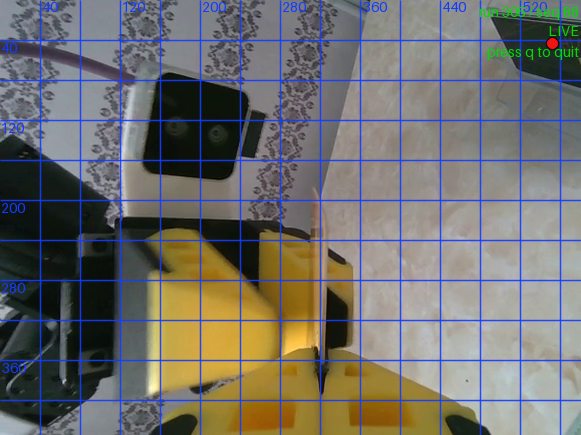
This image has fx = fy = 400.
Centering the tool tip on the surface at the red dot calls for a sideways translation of 13.3 centimeters to the right.
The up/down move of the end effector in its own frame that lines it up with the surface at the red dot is 6.8 centimeters up.
